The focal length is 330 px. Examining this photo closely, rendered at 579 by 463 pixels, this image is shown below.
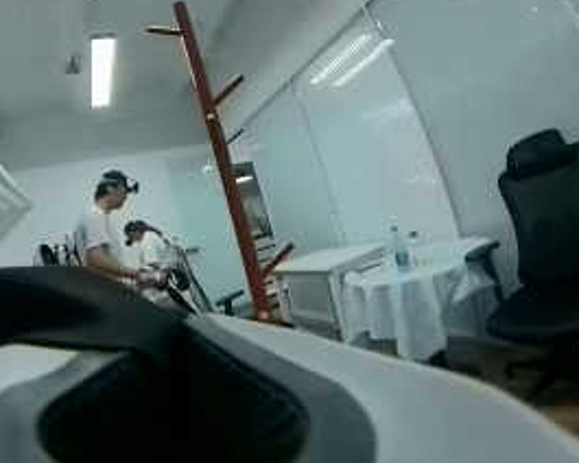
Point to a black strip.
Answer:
[38, 315]

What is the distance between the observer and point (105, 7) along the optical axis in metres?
2.233

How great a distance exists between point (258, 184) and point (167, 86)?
2028 millimetres

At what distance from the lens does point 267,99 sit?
3435 millimetres

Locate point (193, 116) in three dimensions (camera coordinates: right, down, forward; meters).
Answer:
(-1.427, -1.759, 4.719)

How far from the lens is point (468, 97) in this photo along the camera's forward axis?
1903 millimetres

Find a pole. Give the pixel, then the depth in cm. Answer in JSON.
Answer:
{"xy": [219, 147], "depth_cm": 69.2}

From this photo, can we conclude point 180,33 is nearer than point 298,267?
Yes

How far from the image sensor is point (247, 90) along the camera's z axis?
368.2 centimetres

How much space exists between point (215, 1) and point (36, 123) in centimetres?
296.5

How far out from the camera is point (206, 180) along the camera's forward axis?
4719mm

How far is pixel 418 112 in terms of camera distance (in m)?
2.199

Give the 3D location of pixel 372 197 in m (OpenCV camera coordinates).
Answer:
(0.664, -0.256, 2.735)

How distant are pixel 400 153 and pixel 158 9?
261.1 cm

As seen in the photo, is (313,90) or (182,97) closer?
(313,90)

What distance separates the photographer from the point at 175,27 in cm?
297.8

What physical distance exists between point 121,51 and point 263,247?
321.6cm

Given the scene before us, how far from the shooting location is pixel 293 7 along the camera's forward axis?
268.7cm

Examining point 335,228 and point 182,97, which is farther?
point 182,97
